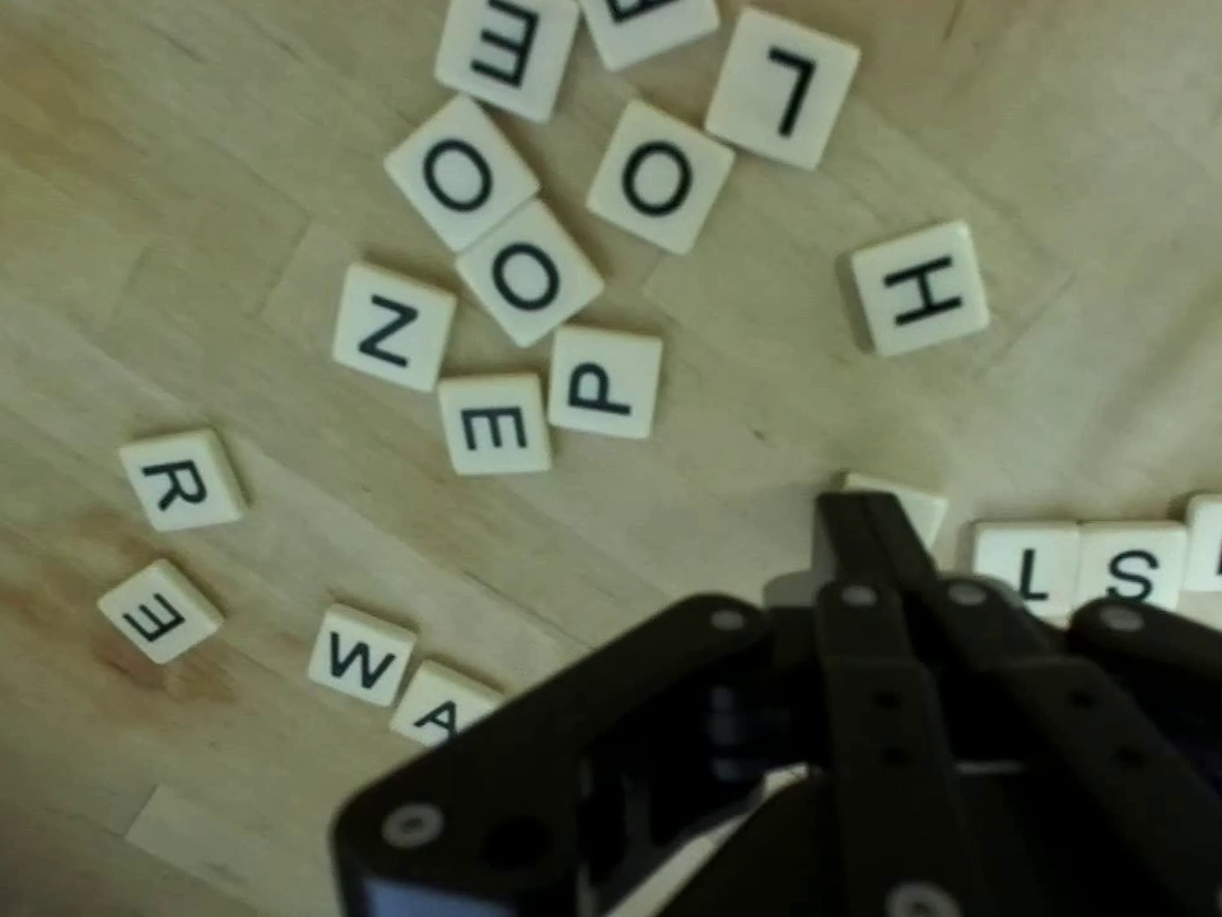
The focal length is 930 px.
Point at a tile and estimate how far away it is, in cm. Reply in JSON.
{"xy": [662, 173], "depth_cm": 14.9}
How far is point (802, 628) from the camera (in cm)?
12.9
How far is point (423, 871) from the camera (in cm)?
8.1
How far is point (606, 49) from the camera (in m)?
0.142
